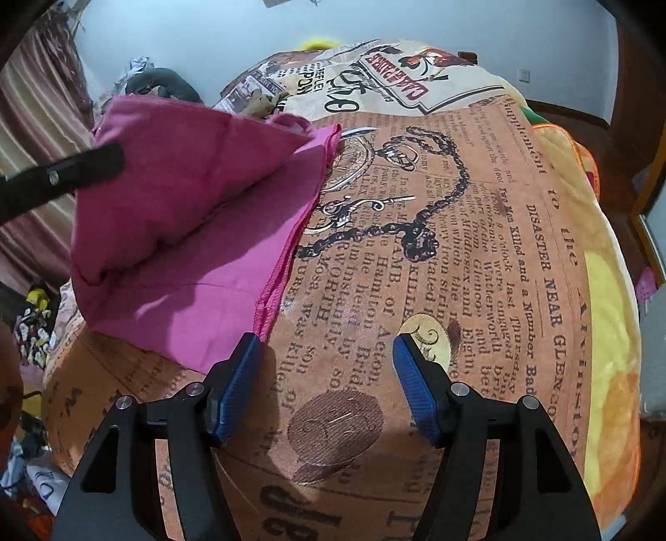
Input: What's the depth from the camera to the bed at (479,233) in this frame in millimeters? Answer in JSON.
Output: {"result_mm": 160}
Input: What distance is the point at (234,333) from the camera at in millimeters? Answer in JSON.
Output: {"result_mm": 123}
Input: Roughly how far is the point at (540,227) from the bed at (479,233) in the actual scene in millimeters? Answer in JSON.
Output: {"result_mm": 64}
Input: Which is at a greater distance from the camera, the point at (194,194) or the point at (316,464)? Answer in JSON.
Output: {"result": "point at (194,194)"}
